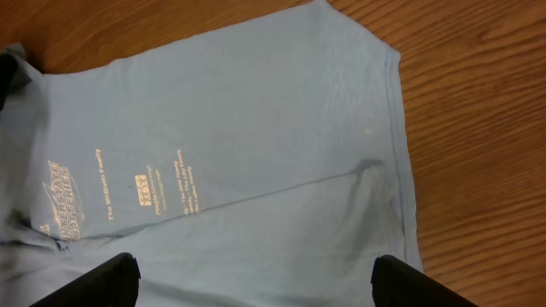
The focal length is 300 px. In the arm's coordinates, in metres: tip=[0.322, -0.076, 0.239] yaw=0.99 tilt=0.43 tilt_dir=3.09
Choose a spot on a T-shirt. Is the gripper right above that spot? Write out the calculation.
T-shirt: pixel (205, 155)
Spot straight below the gripper: (304, 180)
Gap right in the image ≈ -0.122 m
Gap up in the image ≈ 0.027 m
Image right, in the arm's axes = (cos(yaw), sin(yaw)) = (cos(0.99), sin(0.99)) = (0.549, 0.836)
Image up, in the arm's axes = (-sin(yaw), cos(yaw)) = (-0.836, 0.549)
Move = gap right · image right + gap up · image up = -0.122 · (0.549, 0.836) + 0.027 · (-0.836, 0.549) = (-0.090, -0.087) m
Target = tip + move = (0.322, -0.076) + (-0.090, -0.087) = (0.232, -0.163) m
Length of the move = √((-0.090)² + (-0.087)²) = 0.125 m
Lined up (within 0.02 m)? 0.125 ≥ 0.02, so no
